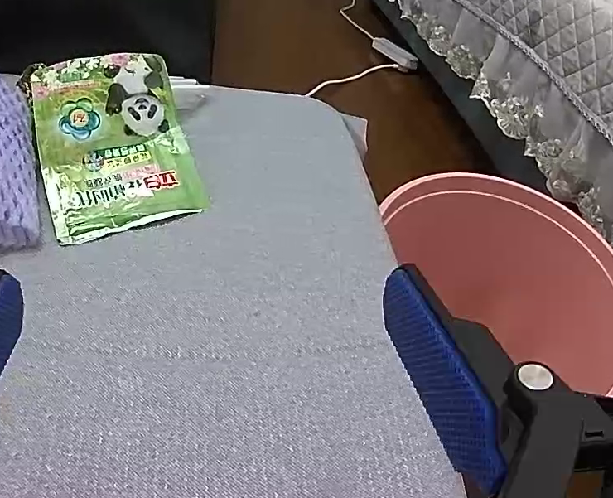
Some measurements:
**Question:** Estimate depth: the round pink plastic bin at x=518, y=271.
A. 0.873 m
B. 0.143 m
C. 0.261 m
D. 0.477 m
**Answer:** D

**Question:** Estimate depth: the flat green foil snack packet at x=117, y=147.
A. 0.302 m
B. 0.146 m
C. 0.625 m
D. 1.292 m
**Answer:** A

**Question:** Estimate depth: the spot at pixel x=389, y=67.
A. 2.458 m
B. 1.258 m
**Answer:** B

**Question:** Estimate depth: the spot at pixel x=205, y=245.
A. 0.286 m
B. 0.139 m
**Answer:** A

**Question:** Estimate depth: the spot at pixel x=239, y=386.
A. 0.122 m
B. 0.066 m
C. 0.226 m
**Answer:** C

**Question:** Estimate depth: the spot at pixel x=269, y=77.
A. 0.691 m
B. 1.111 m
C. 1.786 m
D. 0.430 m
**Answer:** B

